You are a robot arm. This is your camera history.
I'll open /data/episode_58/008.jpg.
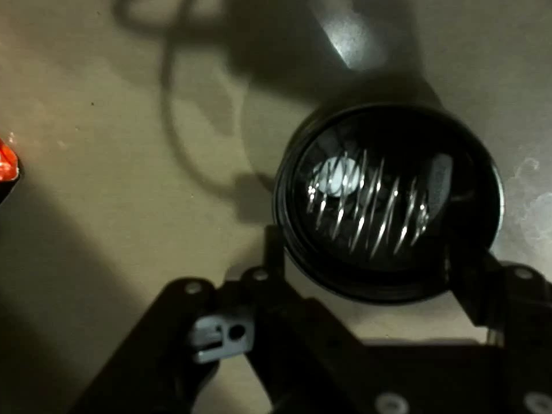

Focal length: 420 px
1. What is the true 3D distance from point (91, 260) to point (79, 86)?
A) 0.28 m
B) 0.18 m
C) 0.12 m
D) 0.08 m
C
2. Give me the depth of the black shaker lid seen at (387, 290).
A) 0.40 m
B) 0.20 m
B
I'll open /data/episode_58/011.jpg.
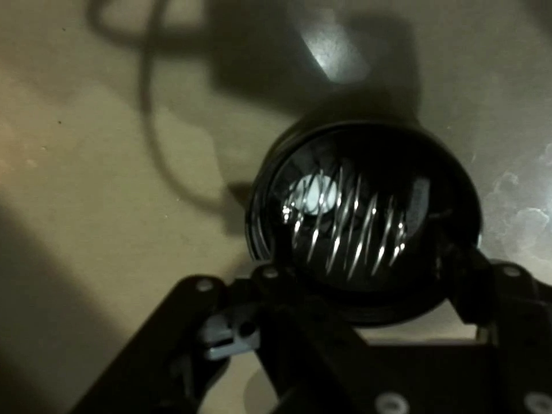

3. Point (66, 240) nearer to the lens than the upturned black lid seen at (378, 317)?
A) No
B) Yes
A
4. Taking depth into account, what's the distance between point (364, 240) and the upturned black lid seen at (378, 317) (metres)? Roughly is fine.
0.03 m
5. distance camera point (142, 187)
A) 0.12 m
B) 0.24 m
B
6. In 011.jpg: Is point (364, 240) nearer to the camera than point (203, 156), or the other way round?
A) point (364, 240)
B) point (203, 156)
A
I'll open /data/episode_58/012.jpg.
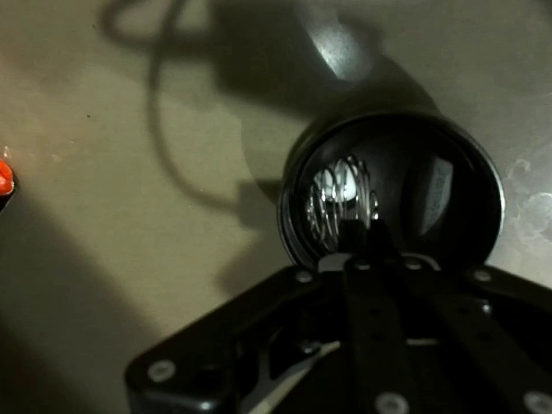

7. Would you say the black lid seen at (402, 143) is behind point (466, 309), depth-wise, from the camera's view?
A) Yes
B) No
A
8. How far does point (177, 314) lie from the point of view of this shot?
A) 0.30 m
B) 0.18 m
A
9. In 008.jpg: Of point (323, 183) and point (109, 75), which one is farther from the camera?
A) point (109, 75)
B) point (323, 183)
A
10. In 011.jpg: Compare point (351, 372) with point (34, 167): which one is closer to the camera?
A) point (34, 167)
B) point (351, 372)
B
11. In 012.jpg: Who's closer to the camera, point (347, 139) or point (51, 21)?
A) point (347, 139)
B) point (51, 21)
A
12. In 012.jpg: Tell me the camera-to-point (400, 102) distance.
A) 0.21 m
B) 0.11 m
A
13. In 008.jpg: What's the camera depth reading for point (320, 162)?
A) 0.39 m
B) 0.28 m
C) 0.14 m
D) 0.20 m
D
